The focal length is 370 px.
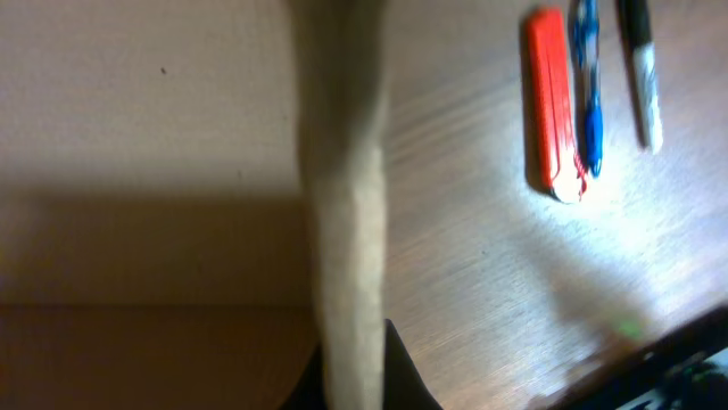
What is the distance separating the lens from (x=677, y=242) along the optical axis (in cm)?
34.7

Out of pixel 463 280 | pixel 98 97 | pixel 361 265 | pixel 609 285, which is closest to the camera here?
pixel 98 97

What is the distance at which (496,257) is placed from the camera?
314 mm

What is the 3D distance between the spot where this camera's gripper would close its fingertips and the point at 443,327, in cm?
25.0

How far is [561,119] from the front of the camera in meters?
0.28

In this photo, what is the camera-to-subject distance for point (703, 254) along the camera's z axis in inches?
14.07

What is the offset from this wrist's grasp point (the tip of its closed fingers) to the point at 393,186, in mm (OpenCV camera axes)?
(22, -49, 185)

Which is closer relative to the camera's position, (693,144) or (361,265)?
(361,265)

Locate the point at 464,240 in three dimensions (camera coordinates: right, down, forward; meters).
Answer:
(0.082, 0.029, 0.304)

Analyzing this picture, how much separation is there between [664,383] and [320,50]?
1.465ft

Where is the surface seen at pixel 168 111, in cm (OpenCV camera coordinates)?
(-12.6, -6.1, 23.6)

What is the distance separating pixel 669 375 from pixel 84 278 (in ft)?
1.73

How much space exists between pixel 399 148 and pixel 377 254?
85 mm

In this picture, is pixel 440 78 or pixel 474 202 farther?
pixel 474 202

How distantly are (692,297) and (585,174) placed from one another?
0.669 feet

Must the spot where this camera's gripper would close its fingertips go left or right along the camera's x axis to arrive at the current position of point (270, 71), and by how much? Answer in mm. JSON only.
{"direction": "left", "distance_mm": 61}

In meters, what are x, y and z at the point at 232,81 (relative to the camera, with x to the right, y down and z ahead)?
(-0.086, -0.080, 0.237)

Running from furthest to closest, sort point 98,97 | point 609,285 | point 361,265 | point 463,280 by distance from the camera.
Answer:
point 609,285
point 463,280
point 361,265
point 98,97

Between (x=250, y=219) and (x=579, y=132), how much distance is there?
0.27 meters

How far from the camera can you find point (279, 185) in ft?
0.85

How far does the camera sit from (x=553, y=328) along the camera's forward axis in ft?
1.14

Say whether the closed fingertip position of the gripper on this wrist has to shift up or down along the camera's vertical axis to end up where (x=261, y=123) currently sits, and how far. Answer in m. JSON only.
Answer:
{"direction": "up", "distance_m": 0.089}

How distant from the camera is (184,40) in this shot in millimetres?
227

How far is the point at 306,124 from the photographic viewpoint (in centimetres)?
25.4

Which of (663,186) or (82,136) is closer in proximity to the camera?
(82,136)

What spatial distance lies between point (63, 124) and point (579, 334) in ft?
1.49

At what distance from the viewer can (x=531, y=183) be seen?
0.30 metres
